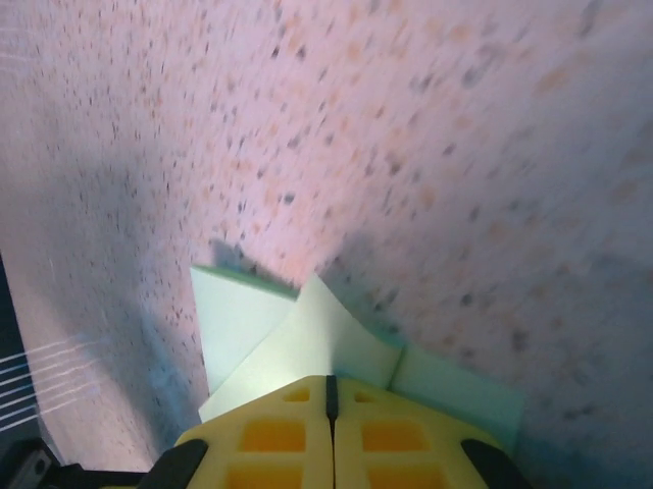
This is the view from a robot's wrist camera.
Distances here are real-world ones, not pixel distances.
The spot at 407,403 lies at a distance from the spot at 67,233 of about 0.260m.
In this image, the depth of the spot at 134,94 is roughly 0.143m.
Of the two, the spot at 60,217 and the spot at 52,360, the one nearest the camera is the spot at 60,217.
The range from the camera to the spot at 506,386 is 0.065m.
